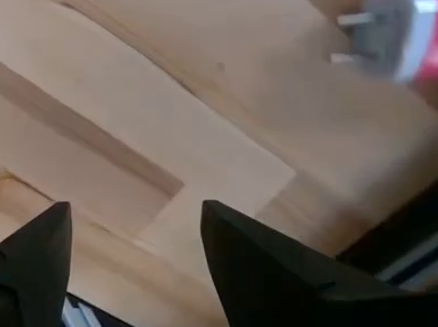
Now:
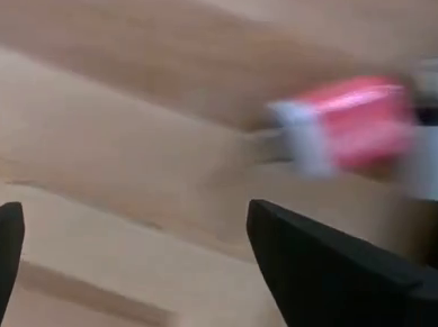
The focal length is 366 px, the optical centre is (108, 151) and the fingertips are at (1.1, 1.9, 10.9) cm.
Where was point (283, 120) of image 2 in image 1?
[396, 6]
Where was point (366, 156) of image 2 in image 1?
out of view
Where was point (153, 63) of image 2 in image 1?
out of view
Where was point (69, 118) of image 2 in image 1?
out of view
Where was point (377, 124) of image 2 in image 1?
out of view
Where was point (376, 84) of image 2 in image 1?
out of view
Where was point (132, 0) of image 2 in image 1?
out of view
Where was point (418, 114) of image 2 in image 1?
out of view
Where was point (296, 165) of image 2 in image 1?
[375, 65]
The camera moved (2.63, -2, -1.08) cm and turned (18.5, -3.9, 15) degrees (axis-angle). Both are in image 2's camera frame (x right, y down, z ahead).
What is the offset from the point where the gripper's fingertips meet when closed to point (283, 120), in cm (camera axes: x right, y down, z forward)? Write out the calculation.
Same point in image 1: (396, 6)
Lens distortion: small
With the camera's turn undone = (396, 6) rotated by (-18.5, 3.9, -15) degrees = (375, 59)
Shift in x = 375 − 283 = 92 px
Pixels from centre = 375 − 108 = 267 px
Depth = (focal length × move right − pixels from centre × move ahead) ÷ shift = (366 × 2.63 − 267 × (-1.08)) ÷ 92 = (962.58 − (-288.36)) ÷ 92 = 1250.94 ÷ 92 = 13.6 cm
Right of the camera = (x − centre x) × depth ÷ focal length = (283 − 108) × 13.6 ÷ 366 = 6.5 cm
Down from the camera = (y − centre y) × depth ÷ focal length = (120 − 151) × 13.6 ÷ 366 = -1.2 cm
From the fingertips = (right, down, depth) − fingertips = (6.5, -1.2, 13.6) − (1.1, 1.9, 10.9) = (5.4, -3.1, 2.7) cm
Between the fingers? no
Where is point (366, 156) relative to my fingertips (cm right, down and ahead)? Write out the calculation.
Same point in image 1: out of view, so can't triangulate
Estimated depth ≈ 13.0 cm
Right of the camera = (x − centre x) × depth ÷ focal length = (366 − 108) × 13.0 ÷ 366 = 9.2 cm
Down from the camera = (y − centre y) × depth ÷ focal length = (156 − 151) × 13.0 ÷ 366 = 0.2 cm
From the fingertips = (right, down, depth) − fingertips = (9.2, 0.2, 13.0) − (1.1, 1.9, 10.9) = (8.1, -1.7, 2.1) cm
Between the fingers? no
